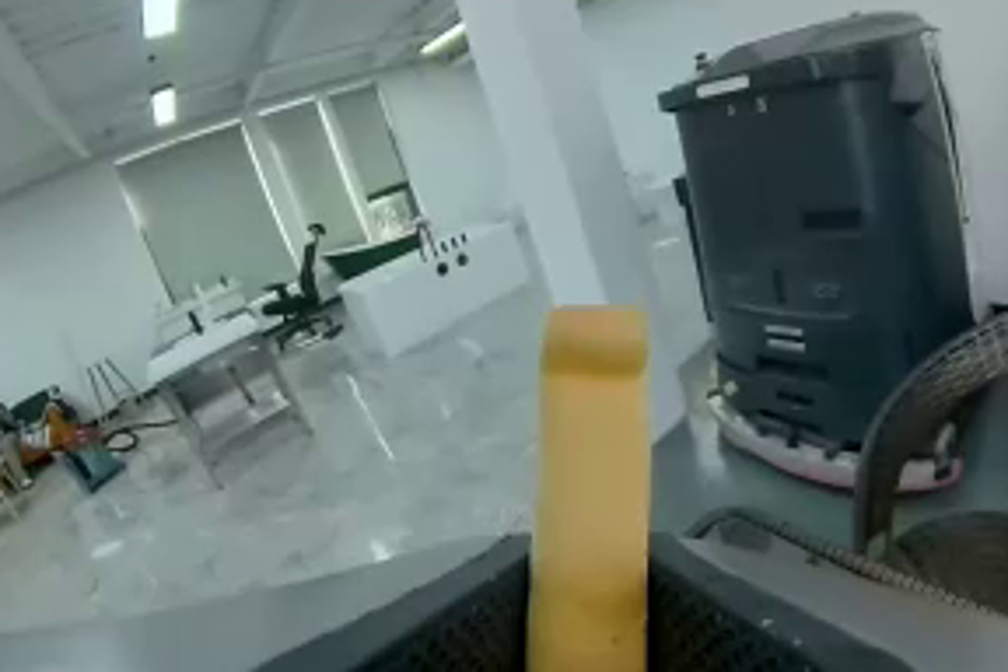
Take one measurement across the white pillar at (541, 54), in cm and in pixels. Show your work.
Real size ≈ 28.7 cm
Opposite edges: (479, 74), (583, 42)
Apparent size = √((583 - 479)² + (74 - 42)²) = 109 px
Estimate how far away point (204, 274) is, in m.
4.97
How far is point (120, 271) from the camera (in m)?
4.38
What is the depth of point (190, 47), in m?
3.26
